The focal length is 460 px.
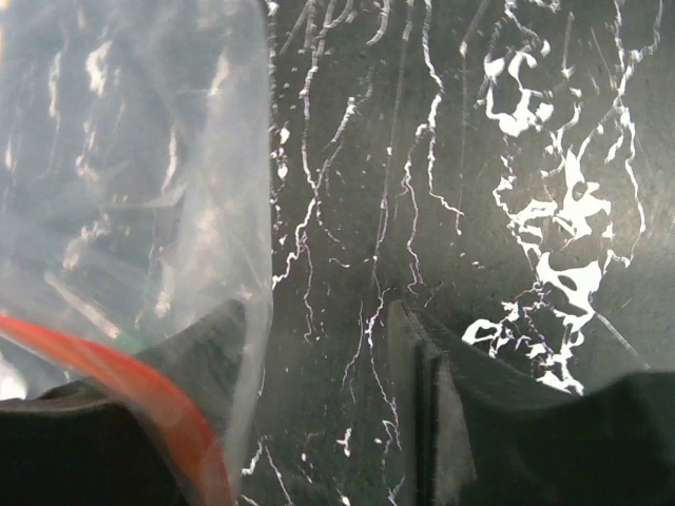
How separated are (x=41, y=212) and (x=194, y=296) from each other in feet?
0.588

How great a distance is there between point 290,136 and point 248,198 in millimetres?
48

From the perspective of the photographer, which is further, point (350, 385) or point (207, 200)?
point (207, 200)

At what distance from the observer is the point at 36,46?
38.3cm

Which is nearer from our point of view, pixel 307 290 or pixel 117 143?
pixel 307 290

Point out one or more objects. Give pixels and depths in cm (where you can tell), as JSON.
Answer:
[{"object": "black marbled tabletop", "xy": [547, 127], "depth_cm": 21.6}, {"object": "clear zip-top bag", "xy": [104, 190]}]

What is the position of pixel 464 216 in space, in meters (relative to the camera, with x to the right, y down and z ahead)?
(0.065, -0.018, 0.233)

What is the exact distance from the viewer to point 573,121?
21.2cm

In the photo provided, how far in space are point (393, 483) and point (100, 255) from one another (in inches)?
10.53

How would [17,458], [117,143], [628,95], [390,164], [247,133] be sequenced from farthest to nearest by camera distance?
[117,143]
[247,133]
[390,164]
[628,95]
[17,458]

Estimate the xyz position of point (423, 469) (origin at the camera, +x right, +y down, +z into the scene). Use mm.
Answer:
(19, 49, 103)

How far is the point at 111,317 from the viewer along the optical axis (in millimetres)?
345

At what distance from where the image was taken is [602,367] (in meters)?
0.204

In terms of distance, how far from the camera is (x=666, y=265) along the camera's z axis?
195 millimetres

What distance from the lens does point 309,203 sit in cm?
27.2

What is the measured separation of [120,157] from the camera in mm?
344

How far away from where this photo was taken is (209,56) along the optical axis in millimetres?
308

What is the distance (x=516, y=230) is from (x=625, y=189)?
0.049 metres
